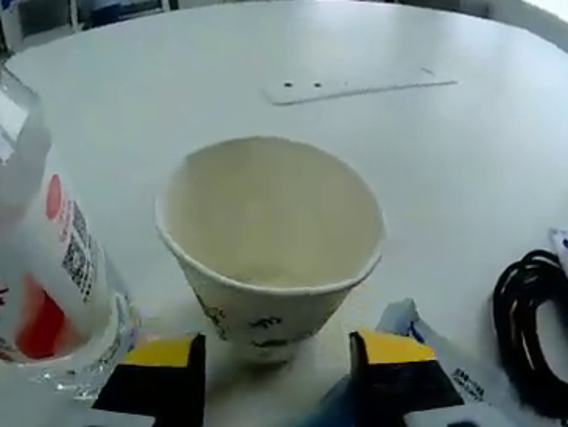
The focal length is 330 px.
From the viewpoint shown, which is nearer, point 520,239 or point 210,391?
point 210,391

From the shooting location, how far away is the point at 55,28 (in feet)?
4.922

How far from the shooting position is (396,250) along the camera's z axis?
0.642ft

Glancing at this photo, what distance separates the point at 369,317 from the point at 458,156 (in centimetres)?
19.2

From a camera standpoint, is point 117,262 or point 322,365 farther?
point 117,262

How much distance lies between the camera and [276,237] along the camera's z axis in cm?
13.5

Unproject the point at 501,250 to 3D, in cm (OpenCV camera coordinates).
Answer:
(15.5, 2.8, 19.6)

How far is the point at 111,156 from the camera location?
0.248 metres

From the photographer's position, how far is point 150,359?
89 mm

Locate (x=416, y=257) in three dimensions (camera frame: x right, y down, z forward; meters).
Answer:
(0.082, 0.028, 0.192)

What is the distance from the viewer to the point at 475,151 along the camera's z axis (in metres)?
0.280

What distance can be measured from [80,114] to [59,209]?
307 mm

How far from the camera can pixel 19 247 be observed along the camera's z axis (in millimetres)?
53

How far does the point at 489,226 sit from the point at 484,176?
6.5 centimetres

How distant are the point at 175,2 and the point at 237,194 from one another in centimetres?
294.9

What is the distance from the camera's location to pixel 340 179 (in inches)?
4.62

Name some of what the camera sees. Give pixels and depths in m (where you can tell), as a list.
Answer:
- white strip (361,86): 0.361 m
- white table (469,156): 0.274 m
- white paper cup (268,234): 0.135 m
- black cable coil (539,312)

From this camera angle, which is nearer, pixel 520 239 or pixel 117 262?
pixel 117 262
